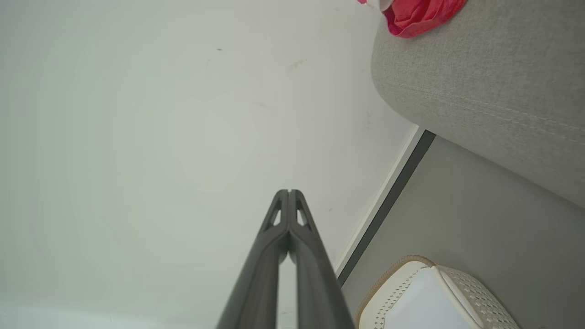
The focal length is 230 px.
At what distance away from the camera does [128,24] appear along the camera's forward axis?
420 mm

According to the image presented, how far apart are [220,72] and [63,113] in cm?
37.2

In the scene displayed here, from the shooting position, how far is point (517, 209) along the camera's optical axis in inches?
15.62

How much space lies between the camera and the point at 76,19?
1.317ft

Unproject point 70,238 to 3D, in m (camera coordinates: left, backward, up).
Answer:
(0.666, -0.636, -0.168)

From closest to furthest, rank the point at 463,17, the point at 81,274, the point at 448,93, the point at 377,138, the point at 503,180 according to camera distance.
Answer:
the point at 463,17
the point at 448,93
the point at 503,180
the point at 377,138
the point at 81,274

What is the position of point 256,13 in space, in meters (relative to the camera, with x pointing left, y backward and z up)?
(0.071, -0.438, 0.341)

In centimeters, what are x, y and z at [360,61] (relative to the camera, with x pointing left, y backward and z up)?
(-15.7, -49.9, 27.7)

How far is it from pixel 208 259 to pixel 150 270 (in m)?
0.20

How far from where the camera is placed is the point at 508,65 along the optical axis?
0.497 feet

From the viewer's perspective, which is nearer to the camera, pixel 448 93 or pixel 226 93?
pixel 448 93

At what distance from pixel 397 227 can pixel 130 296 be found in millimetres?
953

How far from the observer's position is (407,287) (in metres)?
0.47

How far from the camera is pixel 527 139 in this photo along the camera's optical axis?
6.15 inches

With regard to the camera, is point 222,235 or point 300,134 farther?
point 222,235

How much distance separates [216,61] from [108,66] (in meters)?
0.23

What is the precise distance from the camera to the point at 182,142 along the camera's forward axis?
54.4 cm

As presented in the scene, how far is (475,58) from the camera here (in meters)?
0.18

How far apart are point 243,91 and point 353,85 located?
25.7 cm

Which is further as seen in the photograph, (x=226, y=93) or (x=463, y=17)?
(x=226, y=93)

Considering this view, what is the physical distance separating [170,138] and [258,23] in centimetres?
32.9

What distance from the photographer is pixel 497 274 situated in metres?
0.40

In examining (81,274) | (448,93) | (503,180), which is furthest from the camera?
(81,274)
